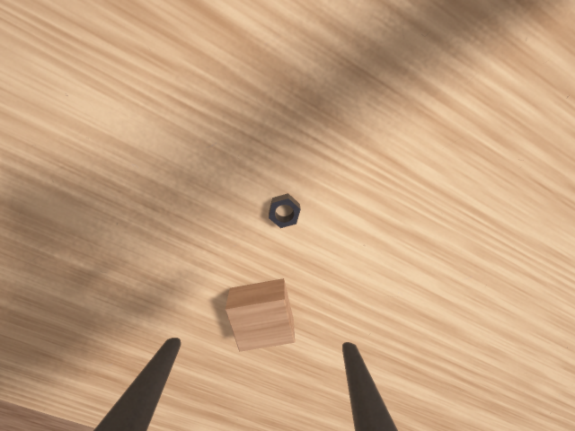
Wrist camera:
Compare the depth of the spot at (x=514, y=335) and the spot at (x=99, y=250); which is closer to the camera?
Answer: That would be the spot at (x=99, y=250).
The spot at (x=247, y=132) and the spot at (x=109, y=335): which is further from the camera?
Answer: I think the spot at (x=109, y=335).
What's the distance to the spot at (x=86, y=346) from the camera position, in millimetres? No need to be exact.
Answer: Roughly 276 mm.
Depth check: which is nearer the camera, the spot at (x=81, y=86) or the spot at (x=159, y=269)?
Answer: I'd say the spot at (x=81, y=86).
How far back from the lens is the block at (x=260, y=315), in millimetres? No need to be exact.
Answer: It's 234 mm away.
